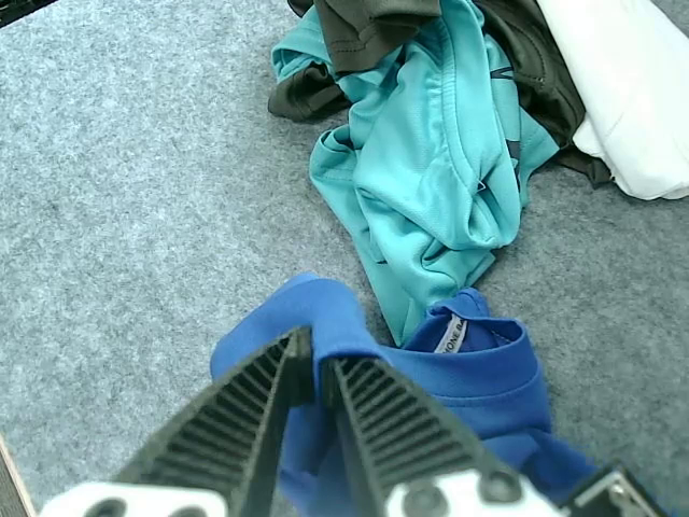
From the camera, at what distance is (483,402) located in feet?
0.64

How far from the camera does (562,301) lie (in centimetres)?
27.3

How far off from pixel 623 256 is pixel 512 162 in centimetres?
8.6

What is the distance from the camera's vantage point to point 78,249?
287 millimetres

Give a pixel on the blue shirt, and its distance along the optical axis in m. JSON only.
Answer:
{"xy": [484, 372], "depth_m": 0.198}

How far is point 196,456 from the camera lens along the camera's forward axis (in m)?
0.09

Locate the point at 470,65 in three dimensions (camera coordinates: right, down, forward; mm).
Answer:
(72, -108, 272)

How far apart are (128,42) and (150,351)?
8.81 inches

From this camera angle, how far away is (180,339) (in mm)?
267

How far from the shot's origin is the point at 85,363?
26.2 cm

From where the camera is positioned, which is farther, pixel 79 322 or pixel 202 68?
pixel 202 68

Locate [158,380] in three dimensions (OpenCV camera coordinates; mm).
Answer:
(-98, 64, 259)

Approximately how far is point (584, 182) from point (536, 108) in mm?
56

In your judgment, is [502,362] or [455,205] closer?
[502,362]

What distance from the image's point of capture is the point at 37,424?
0.25 m

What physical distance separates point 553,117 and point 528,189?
4.3 cm

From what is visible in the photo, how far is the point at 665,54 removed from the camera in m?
0.27

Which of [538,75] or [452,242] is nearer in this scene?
[452,242]
